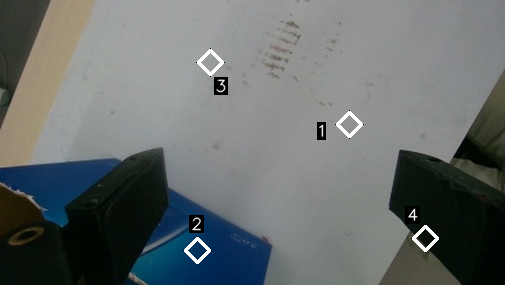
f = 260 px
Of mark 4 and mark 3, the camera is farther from mark 3.
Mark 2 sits 24 cm from the camera.
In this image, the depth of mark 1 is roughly 31 cm.
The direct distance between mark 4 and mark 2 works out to 21 cm.
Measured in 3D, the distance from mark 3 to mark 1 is 19 cm.
